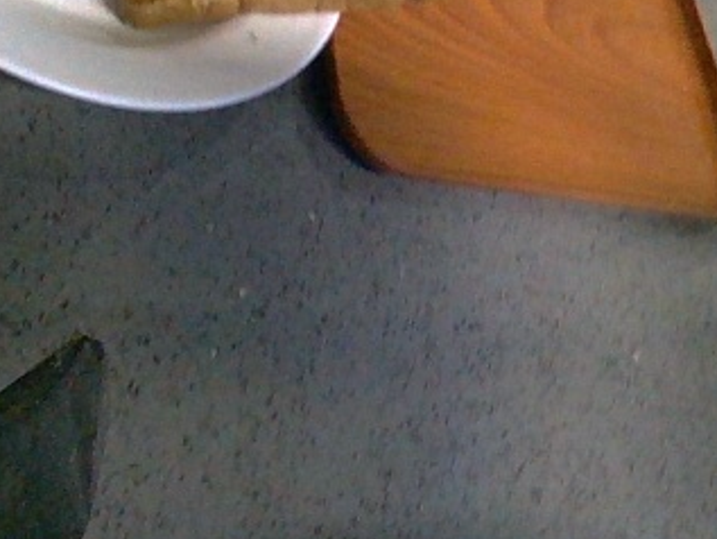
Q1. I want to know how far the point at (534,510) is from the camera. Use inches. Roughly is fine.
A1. 14 inches.

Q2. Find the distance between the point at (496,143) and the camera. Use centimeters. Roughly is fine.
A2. 41 centimeters.

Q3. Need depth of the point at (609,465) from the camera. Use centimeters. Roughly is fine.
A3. 39 centimeters.

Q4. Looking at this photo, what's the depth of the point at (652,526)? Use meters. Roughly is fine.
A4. 0.40 meters.

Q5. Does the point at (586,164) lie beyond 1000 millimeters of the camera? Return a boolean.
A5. False

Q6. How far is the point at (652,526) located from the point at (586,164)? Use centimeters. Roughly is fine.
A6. 17 centimeters.

